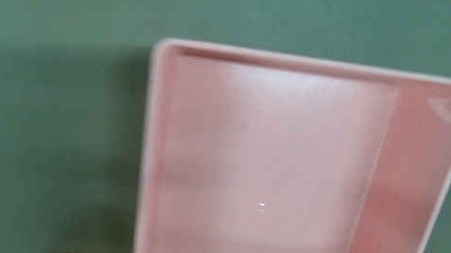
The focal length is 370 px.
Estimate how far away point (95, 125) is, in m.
0.383
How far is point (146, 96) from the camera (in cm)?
37.0
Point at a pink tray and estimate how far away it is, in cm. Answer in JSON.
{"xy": [297, 173], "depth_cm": 38.8}
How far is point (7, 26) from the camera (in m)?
0.354
